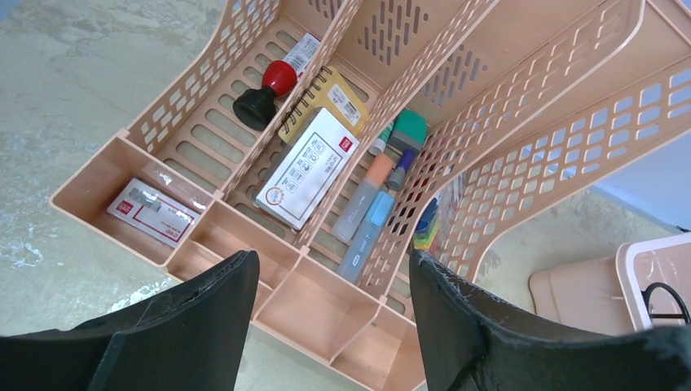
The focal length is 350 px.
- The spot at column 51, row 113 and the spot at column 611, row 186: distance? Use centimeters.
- 80 cm
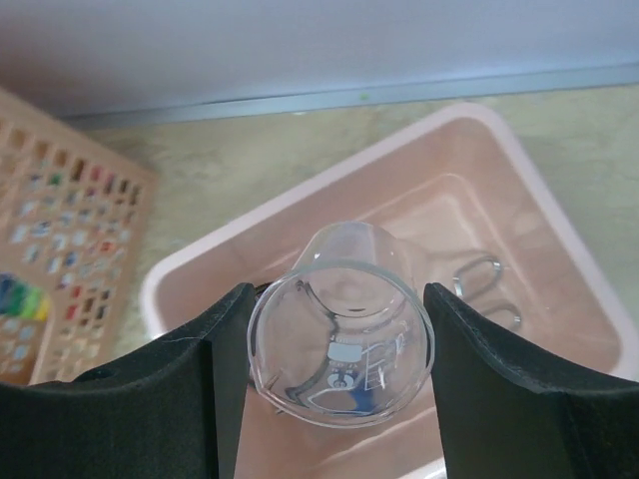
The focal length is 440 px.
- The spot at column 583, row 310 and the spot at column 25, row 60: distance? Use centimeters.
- 54 cm
